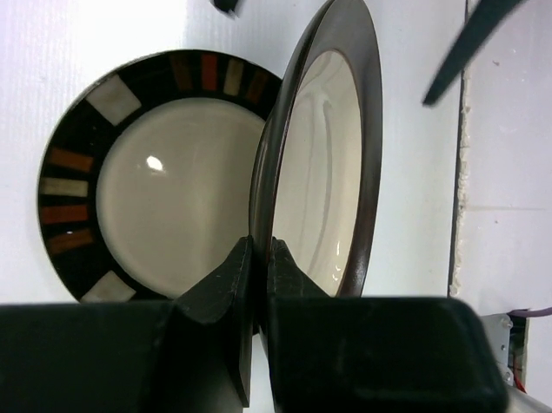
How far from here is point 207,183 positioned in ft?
0.88

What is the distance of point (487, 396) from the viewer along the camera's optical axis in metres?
0.03

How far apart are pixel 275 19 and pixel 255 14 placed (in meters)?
0.02

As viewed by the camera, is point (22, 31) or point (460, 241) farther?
point (460, 241)

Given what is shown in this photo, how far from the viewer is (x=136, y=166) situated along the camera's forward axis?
0.819 ft

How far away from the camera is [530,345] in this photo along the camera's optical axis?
41.7 cm

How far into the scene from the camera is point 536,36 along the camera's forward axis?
1.284 ft

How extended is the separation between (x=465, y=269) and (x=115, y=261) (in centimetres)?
35.2

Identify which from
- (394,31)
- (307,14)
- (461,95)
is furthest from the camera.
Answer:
(461,95)

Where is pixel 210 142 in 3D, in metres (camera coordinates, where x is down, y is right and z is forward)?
(-0.050, -0.051, 0.267)

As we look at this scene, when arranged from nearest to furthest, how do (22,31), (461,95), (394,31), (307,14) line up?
(22,31) < (307,14) < (394,31) < (461,95)

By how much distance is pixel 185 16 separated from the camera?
0.26m

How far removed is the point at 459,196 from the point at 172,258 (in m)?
0.30

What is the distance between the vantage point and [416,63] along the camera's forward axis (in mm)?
339

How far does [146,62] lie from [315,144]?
131 millimetres

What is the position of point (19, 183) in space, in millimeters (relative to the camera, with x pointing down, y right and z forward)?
(-16, -176, 234)

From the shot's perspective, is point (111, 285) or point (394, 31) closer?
point (111, 285)

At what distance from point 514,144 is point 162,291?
0.41 metres

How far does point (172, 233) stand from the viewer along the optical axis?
10.32 inches

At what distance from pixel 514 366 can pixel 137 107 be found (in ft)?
1.57

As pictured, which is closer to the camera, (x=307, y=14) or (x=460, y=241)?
(x=307, y=14)

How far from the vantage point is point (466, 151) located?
14.40 inches

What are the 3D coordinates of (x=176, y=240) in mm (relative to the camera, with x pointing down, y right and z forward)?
(26, -77, 263)
